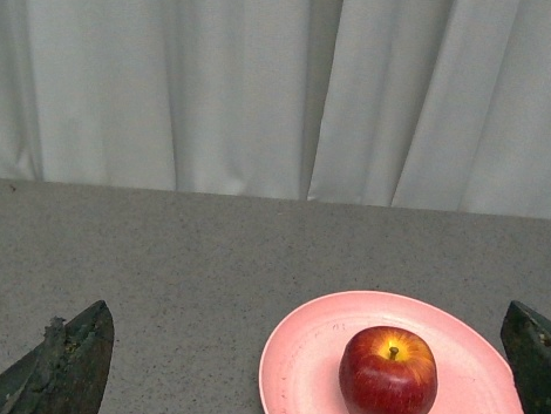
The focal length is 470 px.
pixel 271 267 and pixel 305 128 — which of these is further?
pixel 305 128

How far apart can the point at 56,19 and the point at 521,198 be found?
2.282 feet

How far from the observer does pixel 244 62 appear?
0.617 metres

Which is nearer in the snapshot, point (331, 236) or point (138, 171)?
point (331, 236)

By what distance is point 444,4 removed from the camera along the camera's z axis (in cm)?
58.1

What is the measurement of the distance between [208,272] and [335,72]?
298 mm

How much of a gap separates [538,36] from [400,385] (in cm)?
48.3

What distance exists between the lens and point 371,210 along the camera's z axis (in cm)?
71.4

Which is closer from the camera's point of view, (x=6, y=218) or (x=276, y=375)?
(x=276, y=375)

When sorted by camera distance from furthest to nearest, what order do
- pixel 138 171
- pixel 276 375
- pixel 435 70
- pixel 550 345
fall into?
pixel 138 171 → pixel 435 70 → pixel 276 375 → pixel 550 345

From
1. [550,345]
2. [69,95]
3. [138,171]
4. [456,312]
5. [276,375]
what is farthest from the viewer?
[138,171]

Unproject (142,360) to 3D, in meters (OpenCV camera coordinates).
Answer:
(-0.126, 0.145, 0.431)

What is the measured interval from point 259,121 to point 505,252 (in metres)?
0.381

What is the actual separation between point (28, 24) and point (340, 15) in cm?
39.7

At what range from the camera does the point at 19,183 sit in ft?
2.325

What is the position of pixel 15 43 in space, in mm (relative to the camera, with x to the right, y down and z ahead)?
(-350, -220, 627)

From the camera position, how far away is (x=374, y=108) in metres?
0.641

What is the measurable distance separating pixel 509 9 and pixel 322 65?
22.6 cm

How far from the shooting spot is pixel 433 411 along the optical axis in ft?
1.316

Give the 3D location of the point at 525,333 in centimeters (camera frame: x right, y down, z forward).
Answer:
(4.9, 2.5, 9.1)

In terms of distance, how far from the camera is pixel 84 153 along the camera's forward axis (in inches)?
27.31

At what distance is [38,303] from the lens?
490mm

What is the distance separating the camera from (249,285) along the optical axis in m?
0.539
